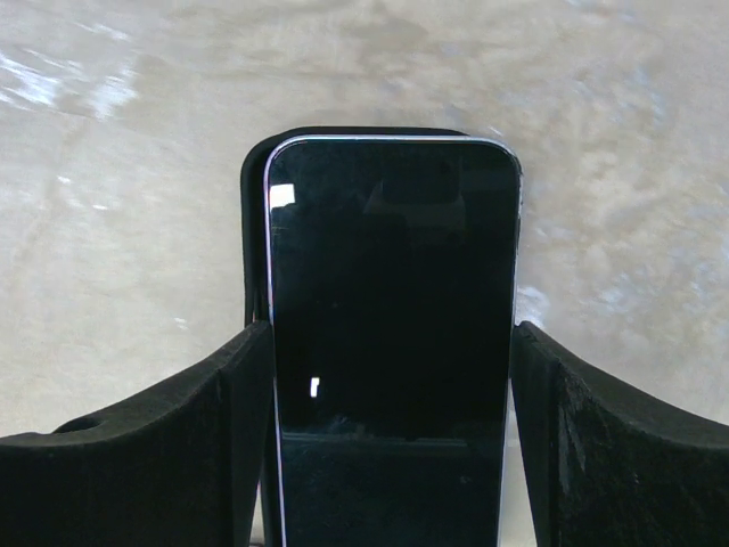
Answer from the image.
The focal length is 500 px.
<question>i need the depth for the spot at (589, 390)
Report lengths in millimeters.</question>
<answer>88 mm, roughly.</answer>
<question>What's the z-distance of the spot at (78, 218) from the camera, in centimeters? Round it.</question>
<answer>Roughly 15 cm.</answer>
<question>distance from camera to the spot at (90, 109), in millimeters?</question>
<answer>The depth is 146 mm.</answer>
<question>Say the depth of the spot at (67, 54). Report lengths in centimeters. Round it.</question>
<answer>Somewhere near 14 cm.</answer>
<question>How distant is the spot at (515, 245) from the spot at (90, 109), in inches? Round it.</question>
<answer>I'd say 5 in.</answer>
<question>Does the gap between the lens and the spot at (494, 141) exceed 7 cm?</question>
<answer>Yes.</answer>
